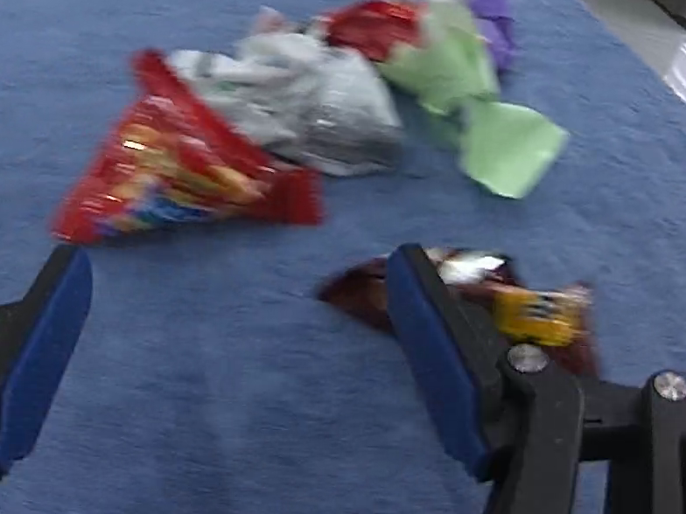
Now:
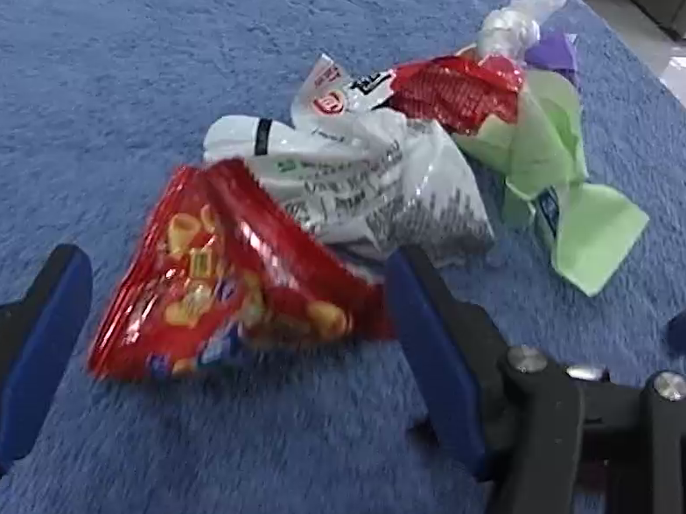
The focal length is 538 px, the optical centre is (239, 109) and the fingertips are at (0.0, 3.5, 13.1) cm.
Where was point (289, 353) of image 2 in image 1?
[218, 219]
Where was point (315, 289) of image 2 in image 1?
[236, 169]
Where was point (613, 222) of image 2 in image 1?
[530, 137]
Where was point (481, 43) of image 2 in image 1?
out of view
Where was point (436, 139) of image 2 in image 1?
[351, 62]
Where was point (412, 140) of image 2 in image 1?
[330, 62]
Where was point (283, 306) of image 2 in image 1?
[208, 179]
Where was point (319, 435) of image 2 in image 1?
[243, 296]
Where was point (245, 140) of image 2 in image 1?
[189, 66]
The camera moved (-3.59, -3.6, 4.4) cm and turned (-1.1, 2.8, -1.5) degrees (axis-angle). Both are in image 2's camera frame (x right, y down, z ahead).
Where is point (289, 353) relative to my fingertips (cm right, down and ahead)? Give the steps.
Match in image 1: (218, 219)
Lens distortion: too large to triangulate
Estimated depth ~ 16.2 cm
Right of the camera ~ 1.6 cm
Down from the camera ~ 7.9 cm
Offset = (right, down, depth) - fingertips = (1.6, 7.9, 16.2) - (0.0, 3.5, 13.1) = (1.6, 4.4, 3.1) cm
If I closed now, would that point be between the fingertips? no
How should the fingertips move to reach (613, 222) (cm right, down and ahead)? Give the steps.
Match in image 1: (530, 137)
Lens distortion: too large to triangulate
Estimated depth ~ 18.4 cm
Right of the camera ~ 15.9 cm
Down from the camera ~ 4.8 cm
Offset = (right, down, depth) - fingertips = (15.9, 4.8, 18.4) - (0.0, 3.5, 13.1) = (15.9, 1.3, 5.3) cm
If I closed now, would that point be between the fingertips? no
